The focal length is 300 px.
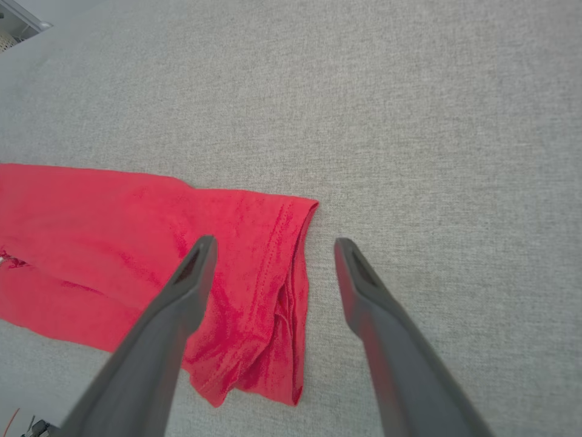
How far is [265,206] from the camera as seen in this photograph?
0.616 ft

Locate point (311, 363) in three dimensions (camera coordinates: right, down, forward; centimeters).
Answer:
(1.2, 8.3, 17.3)

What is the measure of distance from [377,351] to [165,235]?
17.1 centimetres

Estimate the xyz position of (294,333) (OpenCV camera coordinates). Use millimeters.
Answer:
(2, 67, 174)

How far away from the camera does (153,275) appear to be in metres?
0.204

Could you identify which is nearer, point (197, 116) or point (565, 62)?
point (565, 62)

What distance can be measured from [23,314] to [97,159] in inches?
6.05

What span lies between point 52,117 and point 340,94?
0.317 meters

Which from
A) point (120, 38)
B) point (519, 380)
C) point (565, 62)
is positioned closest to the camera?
point (519, 380)

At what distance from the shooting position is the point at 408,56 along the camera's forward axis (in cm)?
19.3

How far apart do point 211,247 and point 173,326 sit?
31 mm

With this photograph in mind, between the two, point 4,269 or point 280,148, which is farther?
point 4,269

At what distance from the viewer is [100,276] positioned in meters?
0.214

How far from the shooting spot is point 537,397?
0.140 meters

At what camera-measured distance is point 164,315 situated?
0.233ft

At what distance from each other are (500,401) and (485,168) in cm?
11.4

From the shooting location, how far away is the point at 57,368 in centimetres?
23.8

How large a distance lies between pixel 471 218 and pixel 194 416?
0.207 m

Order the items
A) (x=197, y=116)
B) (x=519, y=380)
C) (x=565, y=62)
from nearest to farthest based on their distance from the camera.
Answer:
(x=519, y=380) < (x=565, y=62) < (x=197, y=116)

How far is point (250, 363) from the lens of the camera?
169 mm

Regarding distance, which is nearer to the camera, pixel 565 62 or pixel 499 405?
pixel 499 405

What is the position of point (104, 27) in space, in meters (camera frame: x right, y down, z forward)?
(-0.219, -0.226, 0.325)

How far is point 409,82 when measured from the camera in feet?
0.618
